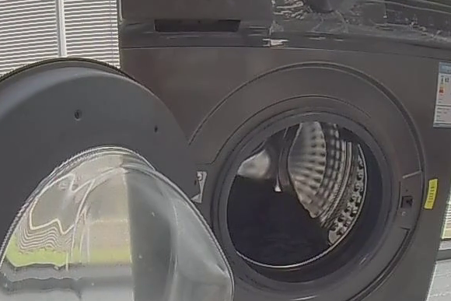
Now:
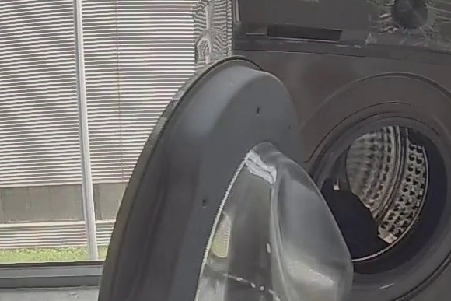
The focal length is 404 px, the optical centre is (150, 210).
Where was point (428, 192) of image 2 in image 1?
[366, 193]
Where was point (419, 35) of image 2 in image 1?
[335, 20]
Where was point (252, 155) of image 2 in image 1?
[80, 161]
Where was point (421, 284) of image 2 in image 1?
[359, 292]
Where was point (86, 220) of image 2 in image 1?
hidden
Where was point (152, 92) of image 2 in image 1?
hidden
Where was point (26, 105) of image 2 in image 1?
out of view
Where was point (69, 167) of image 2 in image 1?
hidden
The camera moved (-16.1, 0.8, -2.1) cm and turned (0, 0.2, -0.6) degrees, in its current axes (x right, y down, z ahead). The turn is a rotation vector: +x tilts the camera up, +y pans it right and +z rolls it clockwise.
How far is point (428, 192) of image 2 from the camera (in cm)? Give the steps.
Match in image 1: (366, 193)
Lens distortion: too large to triangulate
Estimated depth ~ 70.6 cm
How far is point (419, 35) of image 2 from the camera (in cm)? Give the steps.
Match in image 1: (335, 20)
Lens distortion: too large to triangulate
Estimated depth ~ 54.5 cm
